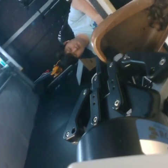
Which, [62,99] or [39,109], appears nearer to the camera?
[62,99]

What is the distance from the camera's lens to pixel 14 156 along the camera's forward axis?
2775mm

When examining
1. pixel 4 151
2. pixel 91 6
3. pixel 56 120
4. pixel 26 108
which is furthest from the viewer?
pixel 26 108

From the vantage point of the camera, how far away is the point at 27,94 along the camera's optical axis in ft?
15.33

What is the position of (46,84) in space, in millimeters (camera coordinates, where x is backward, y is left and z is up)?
(-5513, 986, -14)

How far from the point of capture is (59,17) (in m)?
4.78

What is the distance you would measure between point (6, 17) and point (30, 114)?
7.252 ft

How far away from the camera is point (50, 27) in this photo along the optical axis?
192.20 inches

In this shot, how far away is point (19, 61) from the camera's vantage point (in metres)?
5.15

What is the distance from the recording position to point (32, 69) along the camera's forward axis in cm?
526.4

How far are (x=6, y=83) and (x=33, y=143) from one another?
1456mm

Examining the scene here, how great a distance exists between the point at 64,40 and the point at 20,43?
10.545 ft

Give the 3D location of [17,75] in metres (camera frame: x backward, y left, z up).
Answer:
(-4.914, 1.536, 0.205)

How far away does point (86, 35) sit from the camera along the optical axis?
1924 mm

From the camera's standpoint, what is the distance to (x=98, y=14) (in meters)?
1.58

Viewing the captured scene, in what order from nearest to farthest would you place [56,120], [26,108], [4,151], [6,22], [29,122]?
[4,151]
[56,120]
[29,122]
[26,108]
[6,22]

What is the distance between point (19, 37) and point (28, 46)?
277 millimetres

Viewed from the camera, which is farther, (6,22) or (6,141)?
(6,22)

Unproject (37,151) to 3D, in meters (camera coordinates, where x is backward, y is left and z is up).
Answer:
(-2.989, 0.662, -0.948)

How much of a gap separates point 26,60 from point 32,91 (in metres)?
0.79

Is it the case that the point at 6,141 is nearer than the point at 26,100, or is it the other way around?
the point at 6,141

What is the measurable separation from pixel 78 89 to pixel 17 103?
1.18 metres

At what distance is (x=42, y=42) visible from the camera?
16.525 feet
